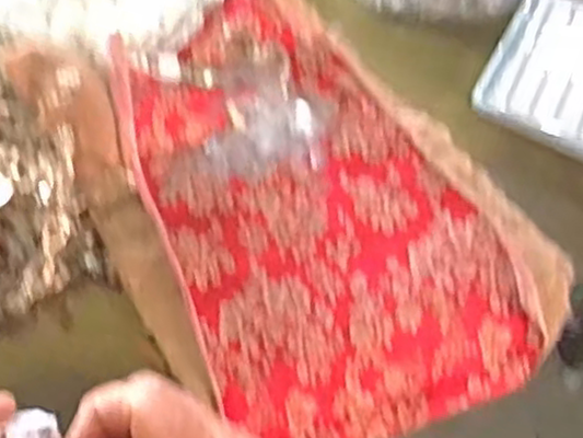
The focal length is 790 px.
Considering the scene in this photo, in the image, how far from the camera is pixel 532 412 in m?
1.204

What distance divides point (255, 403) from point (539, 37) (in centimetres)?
33.9

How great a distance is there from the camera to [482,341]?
492 millimetres

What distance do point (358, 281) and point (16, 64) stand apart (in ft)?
0.786

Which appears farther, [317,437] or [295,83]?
[295,83]

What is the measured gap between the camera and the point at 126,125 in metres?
0.477

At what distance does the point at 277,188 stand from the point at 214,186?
3.9 centimetres

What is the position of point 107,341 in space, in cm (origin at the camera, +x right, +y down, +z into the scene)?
(-10.5, 7.0, 44.1)

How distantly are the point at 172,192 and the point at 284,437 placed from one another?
0.161 metres

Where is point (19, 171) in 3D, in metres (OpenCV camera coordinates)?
(-0.156, -0.028, 0.437)

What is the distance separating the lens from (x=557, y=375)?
128.0 cm

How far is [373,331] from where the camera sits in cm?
46.5

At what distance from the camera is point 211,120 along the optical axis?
0.514 meters

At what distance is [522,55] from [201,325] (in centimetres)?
30.9

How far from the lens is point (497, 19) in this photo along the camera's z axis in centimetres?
60.1

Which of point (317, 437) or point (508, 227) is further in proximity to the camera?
point (508, 227)

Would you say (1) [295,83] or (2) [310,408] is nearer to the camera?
(2) [310,408]

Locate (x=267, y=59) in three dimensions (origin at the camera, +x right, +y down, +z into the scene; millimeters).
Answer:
(-18, -108, 542)

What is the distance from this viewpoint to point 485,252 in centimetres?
49.9

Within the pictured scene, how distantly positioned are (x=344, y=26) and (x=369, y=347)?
0.253m

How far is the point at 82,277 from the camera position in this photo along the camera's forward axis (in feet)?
1.487
